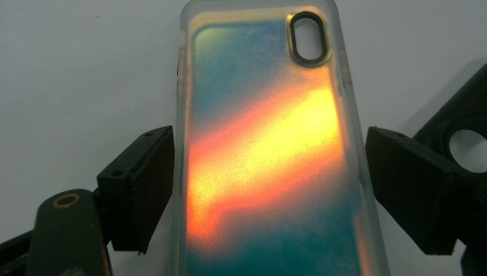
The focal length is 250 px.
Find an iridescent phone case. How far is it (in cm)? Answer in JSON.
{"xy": [270, 161], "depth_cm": 8.8}
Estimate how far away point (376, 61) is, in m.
0.123
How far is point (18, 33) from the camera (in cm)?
13.0
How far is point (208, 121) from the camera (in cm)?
9.3
